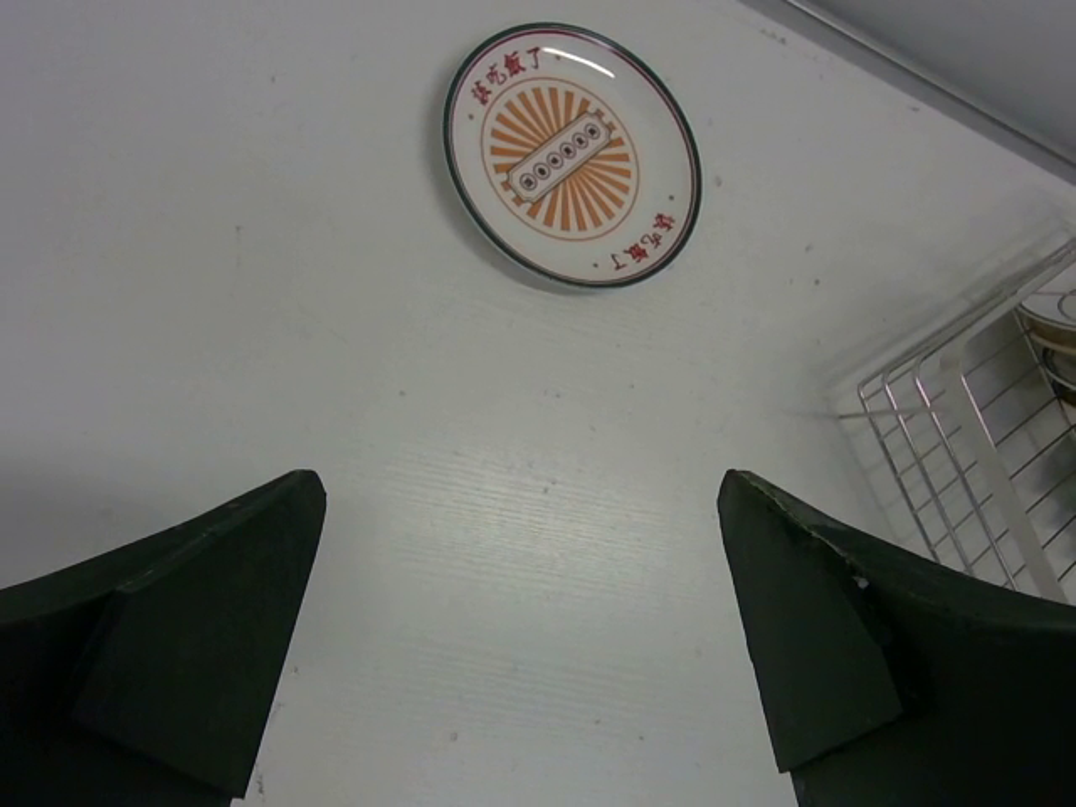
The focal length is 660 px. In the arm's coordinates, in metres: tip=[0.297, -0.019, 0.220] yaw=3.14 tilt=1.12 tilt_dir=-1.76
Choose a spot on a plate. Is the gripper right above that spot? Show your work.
Plate: pixel (569, 143)
Going straight down, the gripper lands at: (384, 517)
Gap right in the image ~ 0.100 m
Gap up in the image ~ 0.231 m
Image right, in the arm's axes = (cos(yaw), sin(yaw)) = (cos(3.14), sin(3.14)) = (-1.000, 0.002)
Image up, in the arm's axes = (-sin(yaw), cos(yaw)) = (-0.002, -1.000)
Move = gap right * image right + gap up * image up = 0.100 * (-1.000, 0.002) + 0.231 * (-0.002, -1.000) = (-0.100, -0.231) m
New position = tip + move = (0.297, -0.019) + (-0.100, -0.231) = (0.197, -0.250) m
Distance to move = sqrt((-0.100)**2 + (-0.231)**2) = 0.252 m
Lined up (within 0.02 m)? 0.252 >= 0.02, so no
